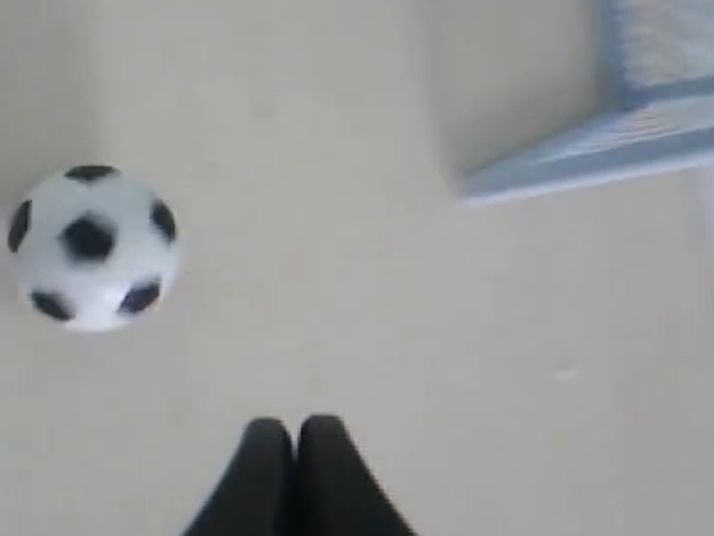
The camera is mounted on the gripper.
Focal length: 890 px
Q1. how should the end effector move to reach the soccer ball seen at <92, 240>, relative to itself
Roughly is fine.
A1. left: 0.04m; up: 0.01m; forward: 0.08m

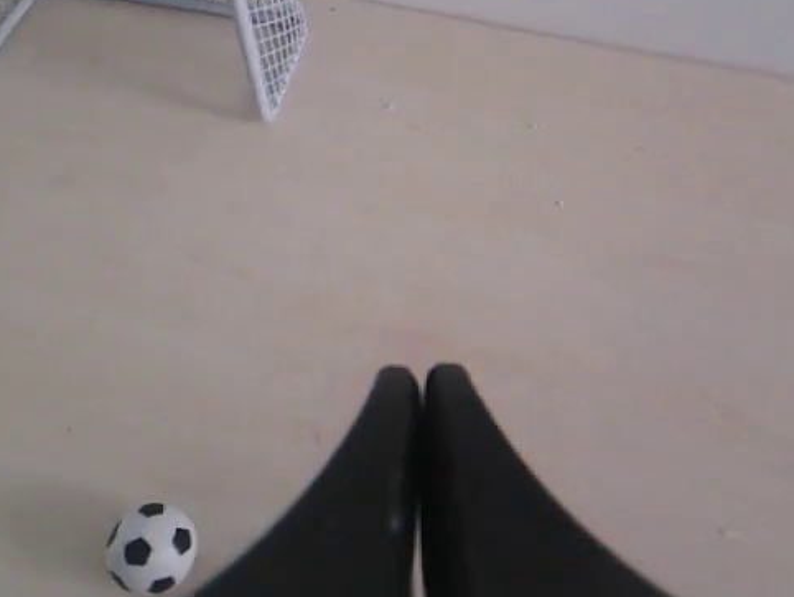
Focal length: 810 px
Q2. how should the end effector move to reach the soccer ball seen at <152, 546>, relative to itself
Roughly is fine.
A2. left: 0.11m; down: 0.16m; forward: 0.15m

